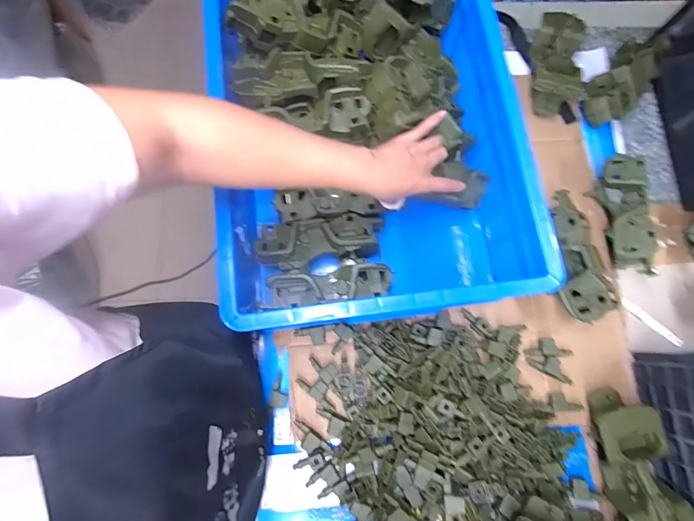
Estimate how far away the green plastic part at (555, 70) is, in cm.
62.8
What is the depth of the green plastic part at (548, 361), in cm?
53.4
